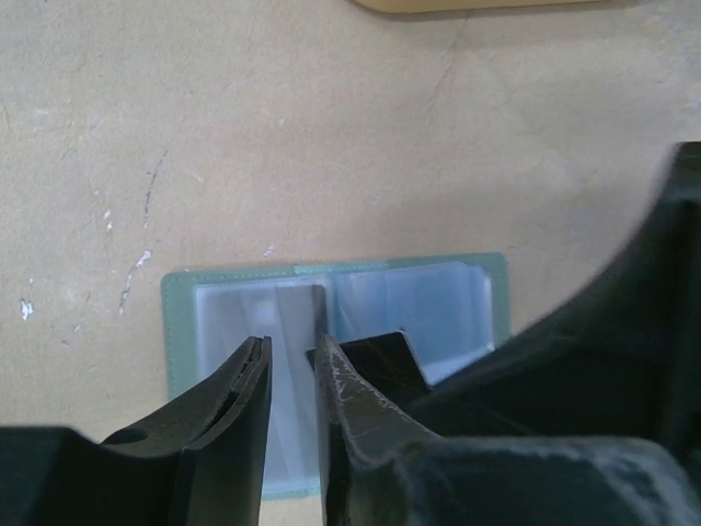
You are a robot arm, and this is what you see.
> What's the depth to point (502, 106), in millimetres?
approx. 234mm
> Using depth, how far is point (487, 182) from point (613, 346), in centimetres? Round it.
approx. 13cm
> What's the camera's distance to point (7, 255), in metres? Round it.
approx. 0.19m
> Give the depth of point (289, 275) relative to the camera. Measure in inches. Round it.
approx. 8in
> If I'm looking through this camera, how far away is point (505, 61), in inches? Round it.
approx. 9in
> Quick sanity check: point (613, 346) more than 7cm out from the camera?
yes
